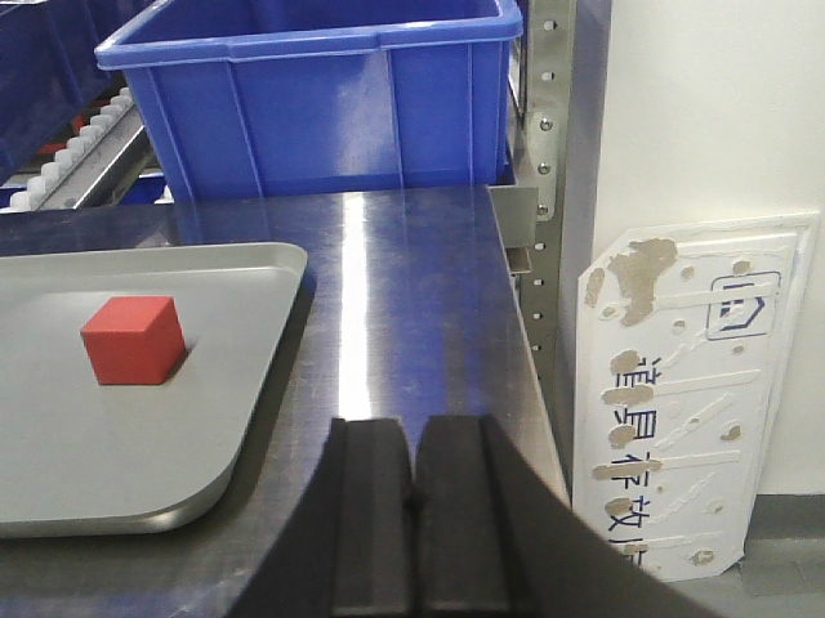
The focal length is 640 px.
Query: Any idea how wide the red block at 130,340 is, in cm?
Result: about 5.3 centimetres
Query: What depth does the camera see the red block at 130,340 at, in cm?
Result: about 33.4 centimetres
